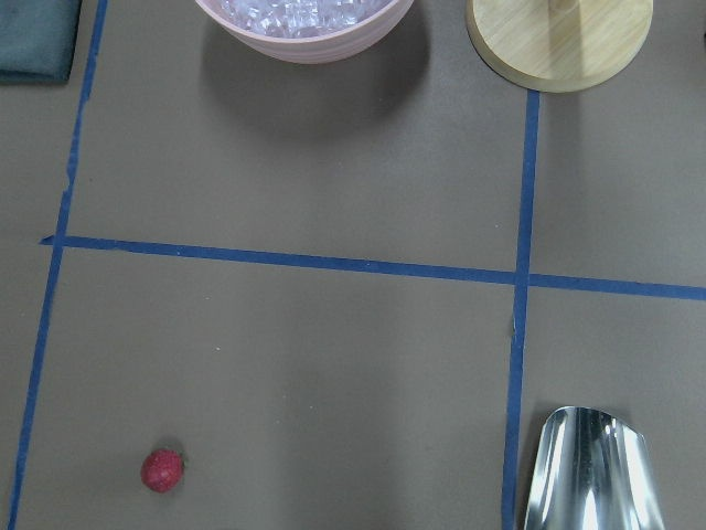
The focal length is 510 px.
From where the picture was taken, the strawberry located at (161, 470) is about 38.9cm away.
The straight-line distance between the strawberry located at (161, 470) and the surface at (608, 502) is 32.9cm.
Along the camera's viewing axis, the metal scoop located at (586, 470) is 36.7cm out.
